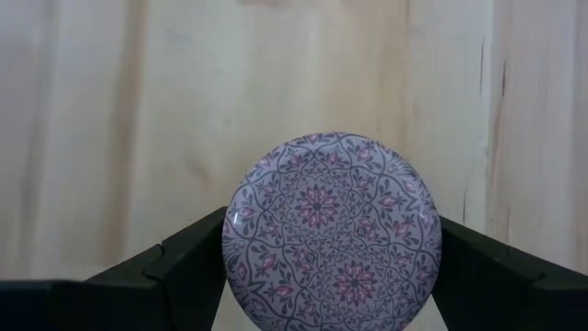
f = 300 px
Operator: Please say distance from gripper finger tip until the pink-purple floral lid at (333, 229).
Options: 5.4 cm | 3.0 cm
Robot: 3.0 cm
